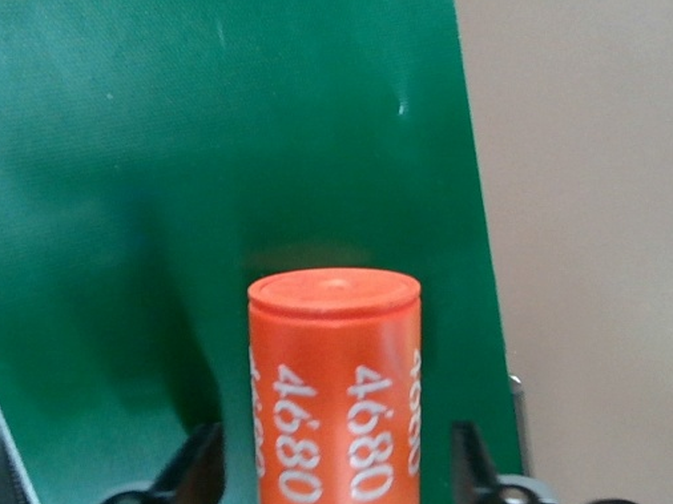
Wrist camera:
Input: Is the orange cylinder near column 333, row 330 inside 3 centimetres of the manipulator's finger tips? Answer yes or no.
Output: no
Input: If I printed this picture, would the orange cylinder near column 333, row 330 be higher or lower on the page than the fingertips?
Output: higher
